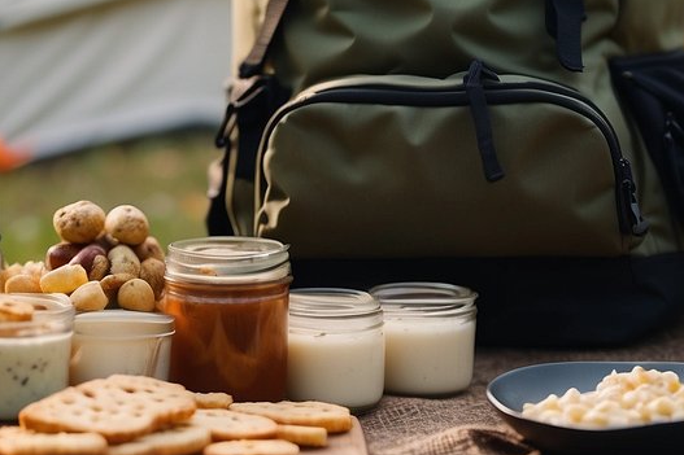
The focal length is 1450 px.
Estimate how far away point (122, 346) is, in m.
2.191
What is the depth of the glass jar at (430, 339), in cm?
241.2
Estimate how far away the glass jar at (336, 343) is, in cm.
227.5
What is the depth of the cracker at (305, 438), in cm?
198.6
